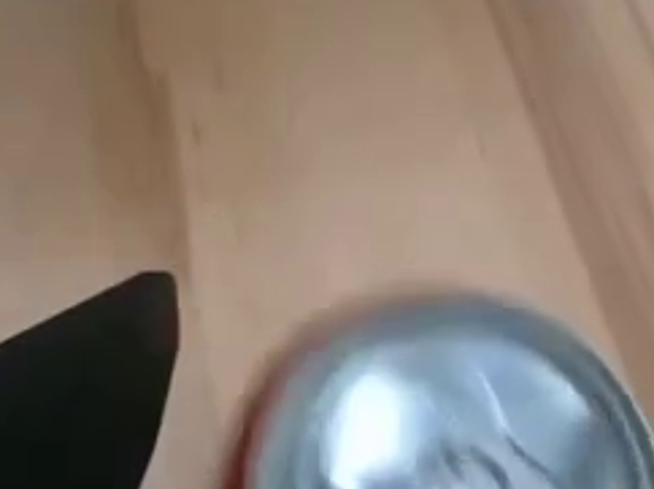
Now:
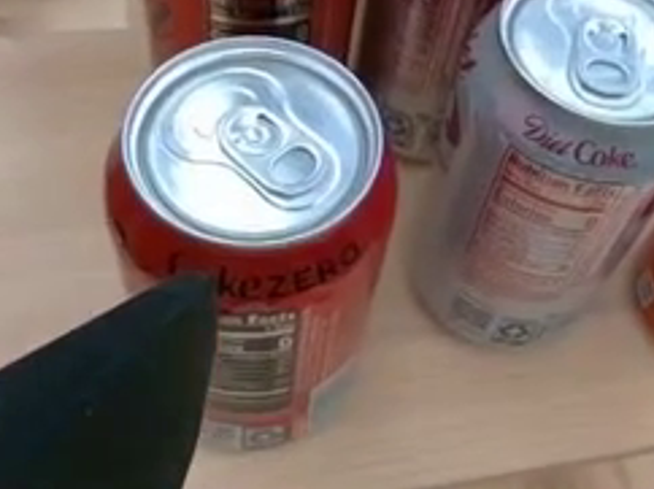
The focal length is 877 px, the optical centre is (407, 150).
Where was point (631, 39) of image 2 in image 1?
out of view
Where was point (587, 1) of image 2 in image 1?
out of view
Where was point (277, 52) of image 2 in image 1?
out of view
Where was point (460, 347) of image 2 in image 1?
out of view
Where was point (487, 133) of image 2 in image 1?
out of view
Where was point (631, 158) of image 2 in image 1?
out of view
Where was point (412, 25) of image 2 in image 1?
out of view
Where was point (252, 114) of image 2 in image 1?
out of view
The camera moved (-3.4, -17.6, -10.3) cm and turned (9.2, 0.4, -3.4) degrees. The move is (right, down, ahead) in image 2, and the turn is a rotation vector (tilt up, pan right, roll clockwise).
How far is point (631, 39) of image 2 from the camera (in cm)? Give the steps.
In image 1: out of view, so can't triangulate
Depth by eye ≈ 21.5 cm
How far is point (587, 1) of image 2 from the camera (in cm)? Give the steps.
In image 1: out of view, so can't triangulate
Depth by eye ≈ 22.1 cm
